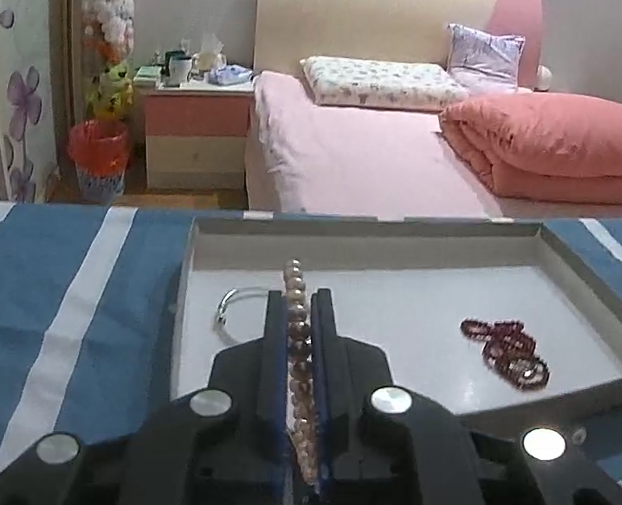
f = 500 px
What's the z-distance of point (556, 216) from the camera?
49.6 inches

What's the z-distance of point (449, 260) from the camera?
16.8 inches

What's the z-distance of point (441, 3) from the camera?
82.5 inches

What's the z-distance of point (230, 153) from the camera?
80.2 inches

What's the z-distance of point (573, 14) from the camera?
89.3 inches

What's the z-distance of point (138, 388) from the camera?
10.9 inches

